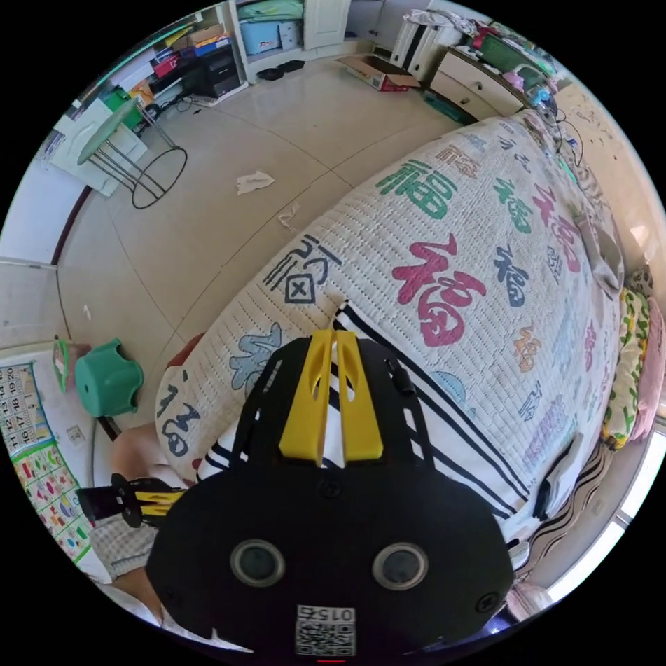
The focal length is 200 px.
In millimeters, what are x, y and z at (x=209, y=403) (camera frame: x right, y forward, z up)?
(-136, 183, -76)

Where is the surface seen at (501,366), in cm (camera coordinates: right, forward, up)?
(21.8, 19.7, -4.3)

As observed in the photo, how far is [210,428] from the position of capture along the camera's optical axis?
0.589 feet

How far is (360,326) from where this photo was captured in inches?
7.32

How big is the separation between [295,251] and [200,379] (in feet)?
0.591

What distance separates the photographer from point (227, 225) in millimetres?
649

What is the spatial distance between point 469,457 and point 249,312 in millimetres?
344

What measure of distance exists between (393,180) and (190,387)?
14.25 inches

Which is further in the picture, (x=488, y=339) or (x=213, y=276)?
(x=213, y=276)

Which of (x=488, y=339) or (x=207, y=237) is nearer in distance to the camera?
(x=488, y=339)

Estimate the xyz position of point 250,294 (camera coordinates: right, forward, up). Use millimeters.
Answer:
(-91, 204, 43)

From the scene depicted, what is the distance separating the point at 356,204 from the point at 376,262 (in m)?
0.081

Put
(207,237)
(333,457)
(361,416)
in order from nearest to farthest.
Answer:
(361,416), (333,457), (207,237)

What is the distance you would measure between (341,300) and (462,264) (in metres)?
0.155

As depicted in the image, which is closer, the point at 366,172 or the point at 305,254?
the point at 305,254

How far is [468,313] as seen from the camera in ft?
0.650

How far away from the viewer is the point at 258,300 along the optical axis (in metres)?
0.198

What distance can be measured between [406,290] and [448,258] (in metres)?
0.071

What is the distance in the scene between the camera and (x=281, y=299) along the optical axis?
0.193 m

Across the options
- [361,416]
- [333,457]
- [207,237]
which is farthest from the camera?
[207,237]

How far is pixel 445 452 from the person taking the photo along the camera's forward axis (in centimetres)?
20.1

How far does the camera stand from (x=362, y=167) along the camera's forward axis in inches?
25.94

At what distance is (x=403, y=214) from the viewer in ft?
0.641
